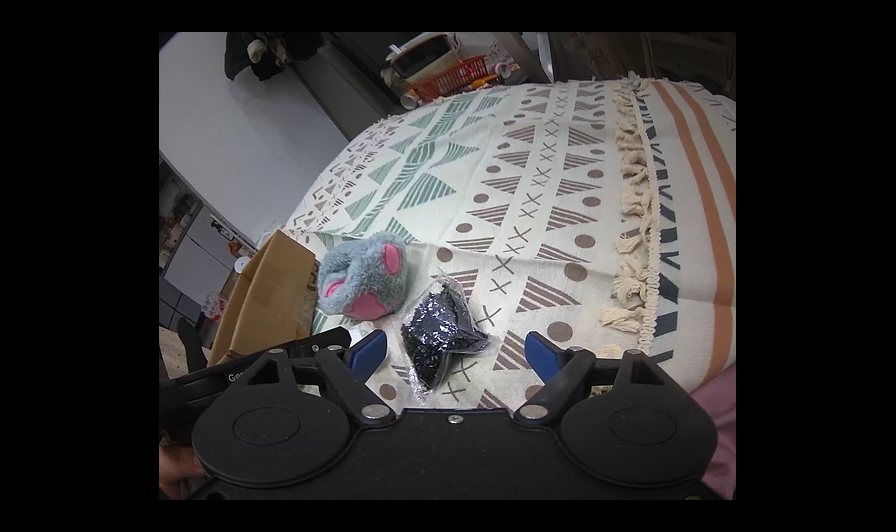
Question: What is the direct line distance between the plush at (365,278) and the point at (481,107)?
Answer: 393 millimeters

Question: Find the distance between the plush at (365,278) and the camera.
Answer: 221 millimeters

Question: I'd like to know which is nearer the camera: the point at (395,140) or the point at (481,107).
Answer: The point at (481,107)

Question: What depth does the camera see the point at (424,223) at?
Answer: 305 millimeters

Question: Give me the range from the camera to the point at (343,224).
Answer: 421 millimeters

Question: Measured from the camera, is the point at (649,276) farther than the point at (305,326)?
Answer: No

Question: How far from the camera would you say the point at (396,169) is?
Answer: 441 millimeters

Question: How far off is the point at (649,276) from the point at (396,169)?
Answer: 416 millimeters

